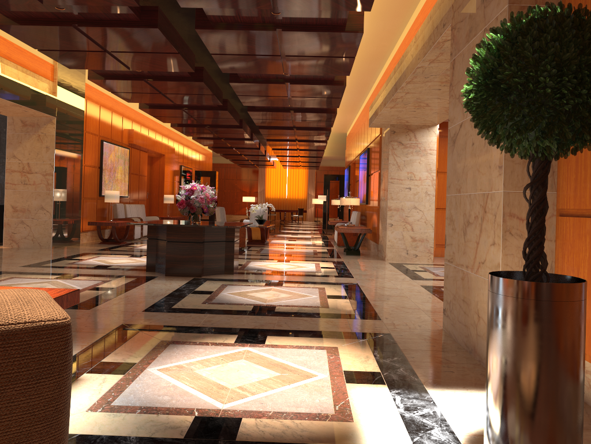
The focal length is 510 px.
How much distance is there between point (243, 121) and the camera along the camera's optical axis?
15.4 metres

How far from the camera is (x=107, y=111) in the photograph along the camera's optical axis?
13.5 m

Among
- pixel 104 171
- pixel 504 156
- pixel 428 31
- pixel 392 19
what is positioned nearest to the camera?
pixel 504 156

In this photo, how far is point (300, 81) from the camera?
30.9ft

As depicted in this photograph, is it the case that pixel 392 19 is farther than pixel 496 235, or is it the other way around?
pixel 392 19

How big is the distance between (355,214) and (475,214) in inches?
384

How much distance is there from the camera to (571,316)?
206cm

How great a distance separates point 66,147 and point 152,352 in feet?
29.0

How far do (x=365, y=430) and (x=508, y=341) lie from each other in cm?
82

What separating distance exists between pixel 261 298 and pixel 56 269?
3653 mm

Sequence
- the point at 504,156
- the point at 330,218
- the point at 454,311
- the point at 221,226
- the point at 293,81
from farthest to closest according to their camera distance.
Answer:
1. the point at 330,218
2. the point at 293,81
3. the point at 221,226
4. the point at 454,311
5. the point at 504,156

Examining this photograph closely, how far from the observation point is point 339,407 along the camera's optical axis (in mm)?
2718

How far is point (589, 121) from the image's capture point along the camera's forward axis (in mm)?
1998

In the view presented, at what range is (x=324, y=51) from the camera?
24.2 ft

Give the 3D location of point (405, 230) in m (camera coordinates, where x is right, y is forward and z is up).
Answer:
(2.19, 10.20, -0.57)

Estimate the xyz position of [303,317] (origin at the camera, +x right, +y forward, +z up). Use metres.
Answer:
(0.08, 4.88, -1.10)

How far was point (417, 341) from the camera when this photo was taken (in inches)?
162

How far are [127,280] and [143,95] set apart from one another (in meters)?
5.29

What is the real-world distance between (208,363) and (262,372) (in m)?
0.39

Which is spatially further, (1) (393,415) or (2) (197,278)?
(2) (197,278)

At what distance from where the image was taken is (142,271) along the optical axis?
25.2ft

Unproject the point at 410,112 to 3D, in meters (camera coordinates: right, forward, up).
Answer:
(2.00, 8.90, 1.55)
